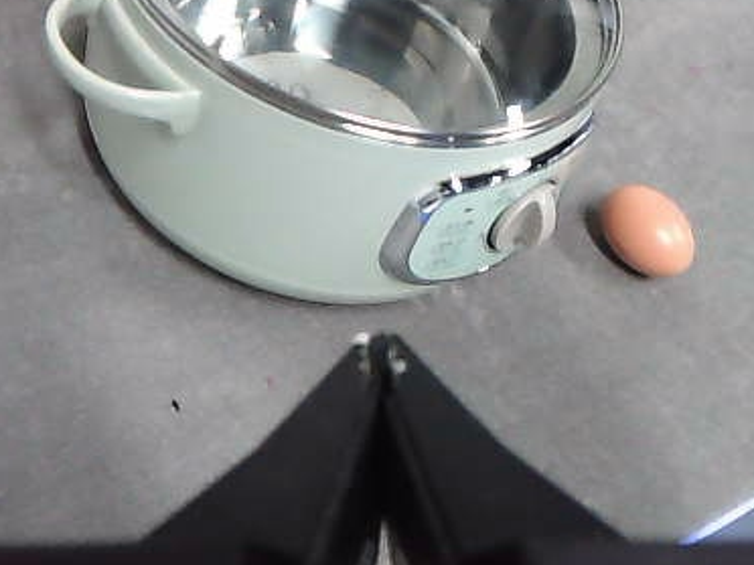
<question>I'm wondering whether the egg at pixel (645, 225) is less wide than 110 millimetres.
Options: Yes | No</question>
<answer>Yes</answer>
